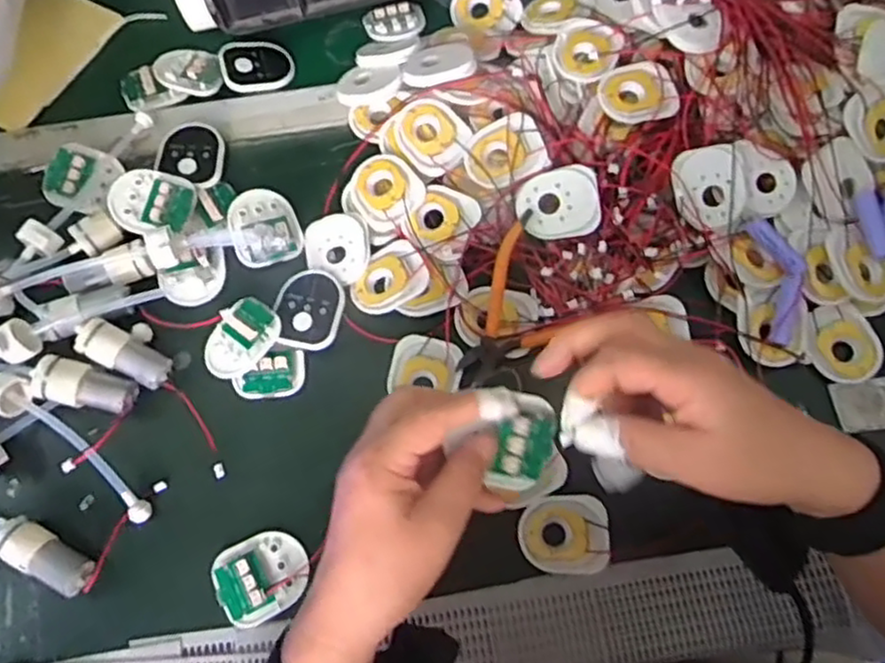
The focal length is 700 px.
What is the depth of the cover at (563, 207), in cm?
50.0
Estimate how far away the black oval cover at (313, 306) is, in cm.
50.0
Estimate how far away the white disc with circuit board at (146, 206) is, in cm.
52.0
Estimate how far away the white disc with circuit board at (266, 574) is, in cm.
45.5
